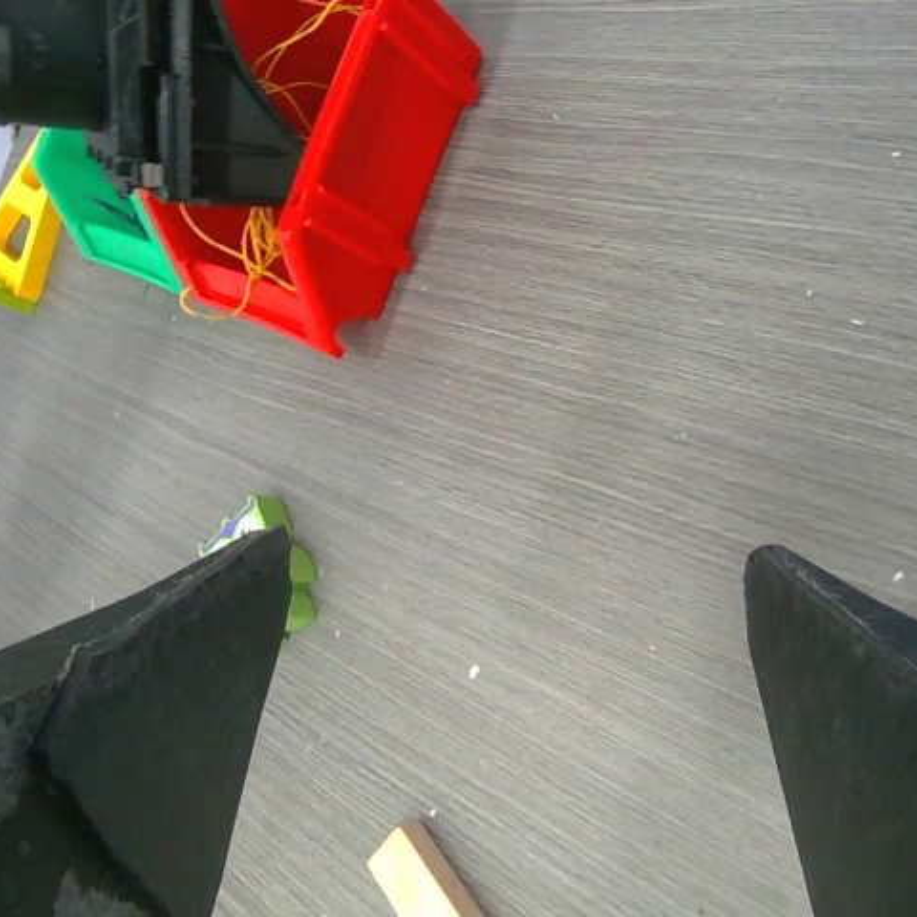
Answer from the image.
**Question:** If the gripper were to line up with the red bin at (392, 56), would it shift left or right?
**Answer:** Left.

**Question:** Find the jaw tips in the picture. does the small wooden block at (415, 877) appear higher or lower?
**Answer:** Lower.

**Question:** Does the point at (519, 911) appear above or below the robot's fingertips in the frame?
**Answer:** Below.

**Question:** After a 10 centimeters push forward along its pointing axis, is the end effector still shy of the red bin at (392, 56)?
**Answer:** Yes.

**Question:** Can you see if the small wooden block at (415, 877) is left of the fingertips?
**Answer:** Yes.

